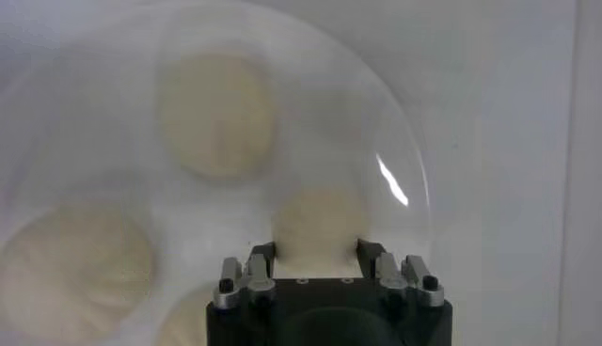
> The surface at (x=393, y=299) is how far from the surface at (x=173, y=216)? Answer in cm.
15.2cm
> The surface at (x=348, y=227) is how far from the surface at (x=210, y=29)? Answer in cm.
16.9cm
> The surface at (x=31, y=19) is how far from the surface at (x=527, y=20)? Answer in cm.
40.4cm
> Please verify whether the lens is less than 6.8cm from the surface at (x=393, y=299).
No
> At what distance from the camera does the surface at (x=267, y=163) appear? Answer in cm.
22.9cm
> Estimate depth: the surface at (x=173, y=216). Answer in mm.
215mm
